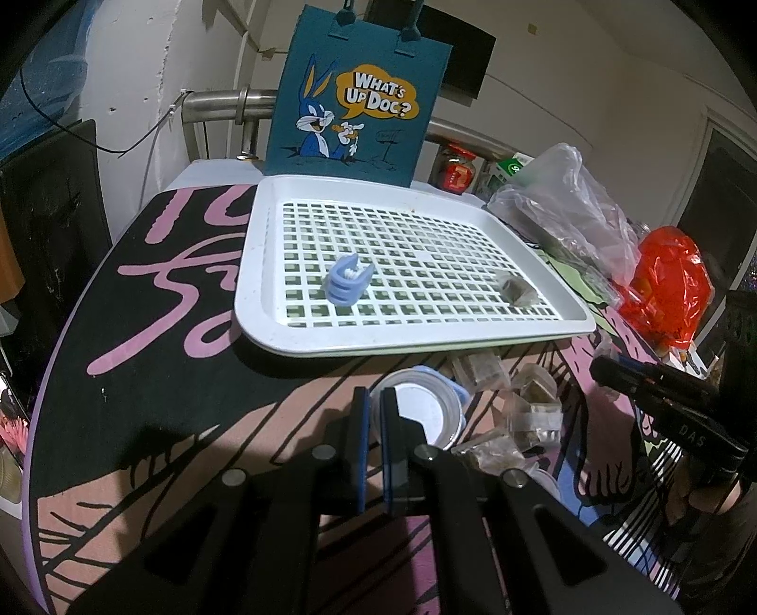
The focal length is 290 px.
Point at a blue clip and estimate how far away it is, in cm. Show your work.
Location: (348, 284)
Edges: (328, 271), (366, 289)
Apparent span = sqrt((366 - 328)**2 + (289 - 271)**2) = 42 px
Real span ~ 2.7 cm
Depth = focal length * real span / apparent span = 290 * 2.7 / 42 = 18.6 cm
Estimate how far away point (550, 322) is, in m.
0.203
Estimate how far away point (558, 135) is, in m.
1.594
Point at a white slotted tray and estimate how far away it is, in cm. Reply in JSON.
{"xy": [417, 341], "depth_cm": 15.0}
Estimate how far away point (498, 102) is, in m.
1.375
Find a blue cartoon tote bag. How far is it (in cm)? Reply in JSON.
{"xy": [360, 95], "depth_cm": 36.5}
